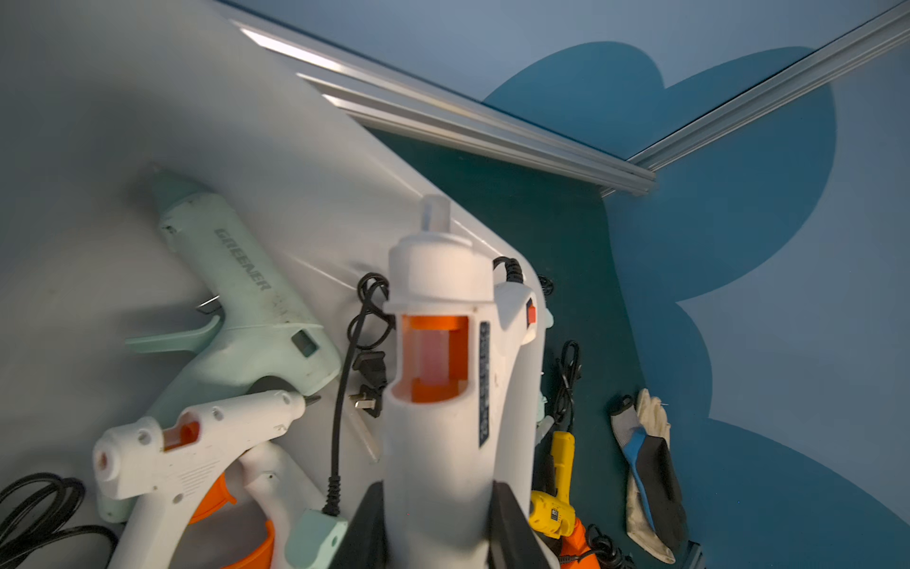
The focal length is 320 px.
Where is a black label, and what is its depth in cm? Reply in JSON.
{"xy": [485, 325], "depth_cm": 6.8}
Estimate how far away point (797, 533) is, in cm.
51.8
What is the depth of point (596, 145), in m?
0.493
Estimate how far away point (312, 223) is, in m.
0.224
